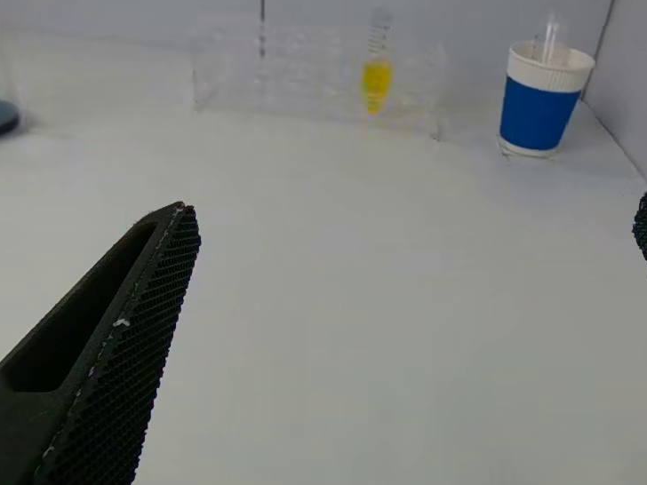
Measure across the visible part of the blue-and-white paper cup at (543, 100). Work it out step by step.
Physical size ≈ 8.5 cm
Opposite edges: (533, 156), (550, 66)
Size in the image = √((550 − 533)² + (156 − 66)²) = 92 px
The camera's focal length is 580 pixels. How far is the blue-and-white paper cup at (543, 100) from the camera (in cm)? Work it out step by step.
Depth = focal length × physical size / size in the image = 580 × 8.5 / 92 = 53.6 cm
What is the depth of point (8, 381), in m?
0.079
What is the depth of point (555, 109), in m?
0.518
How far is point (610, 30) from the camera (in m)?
0.661
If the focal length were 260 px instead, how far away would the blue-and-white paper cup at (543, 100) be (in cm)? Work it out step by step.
Depth = focal length × physical size / size in the image = 260 × 8.5 / 92 = 24.0 cm
